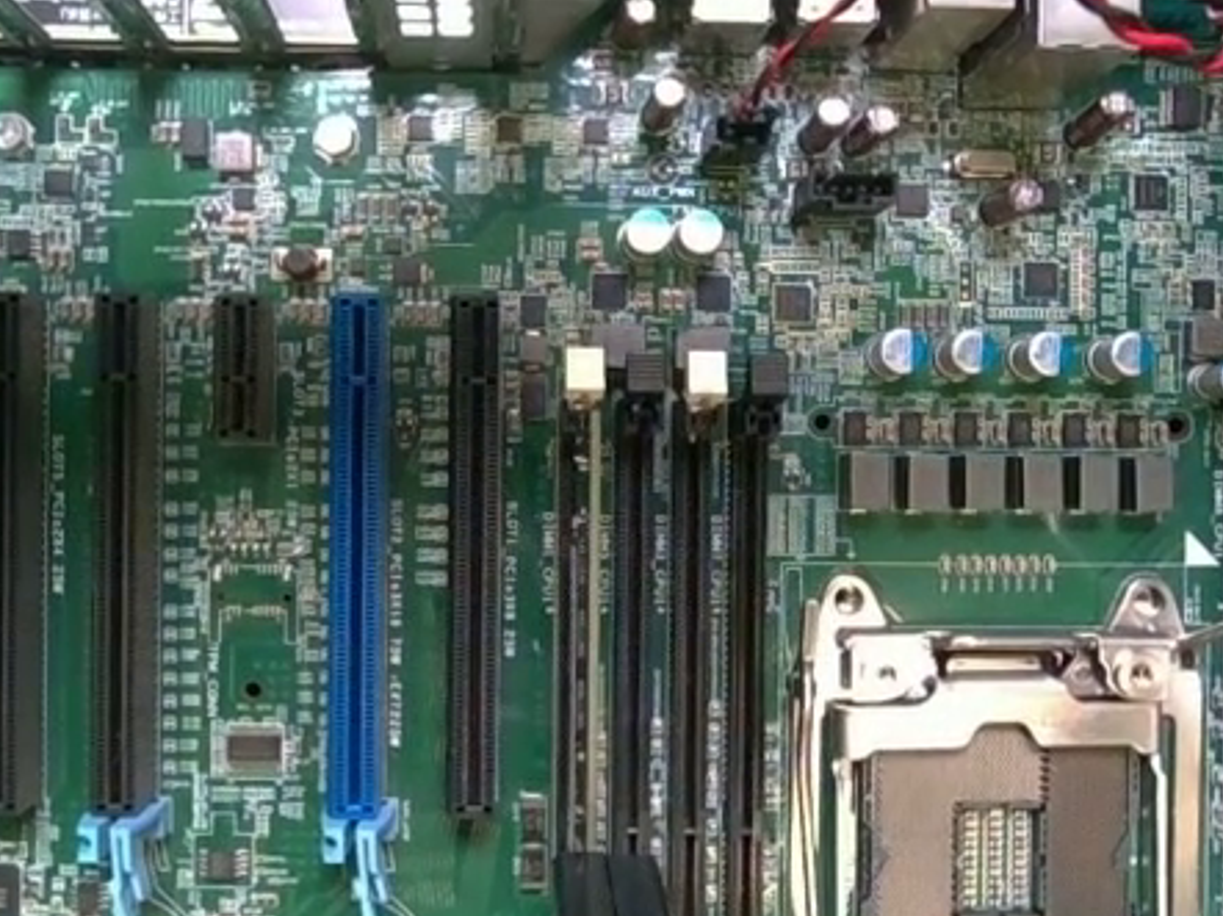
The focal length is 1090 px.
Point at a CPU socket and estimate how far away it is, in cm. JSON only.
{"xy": [1005, 839], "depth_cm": 19.8}
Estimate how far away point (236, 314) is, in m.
0.189
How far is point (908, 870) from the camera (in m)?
0.197
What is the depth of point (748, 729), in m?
0.197
